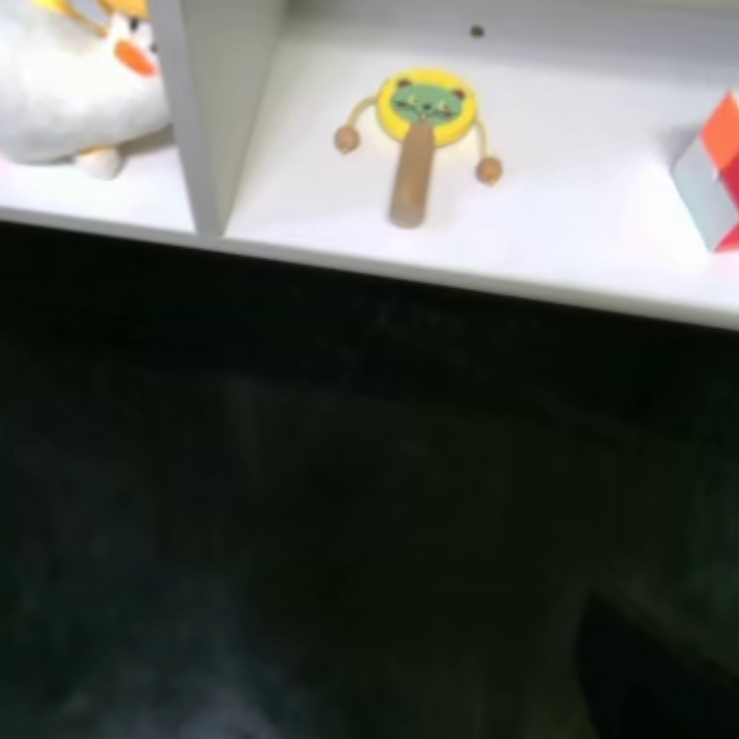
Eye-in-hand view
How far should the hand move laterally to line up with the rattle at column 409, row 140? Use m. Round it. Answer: 0.06 m right.
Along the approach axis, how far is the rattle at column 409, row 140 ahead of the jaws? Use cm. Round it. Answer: 28 cm in the pointing direction.
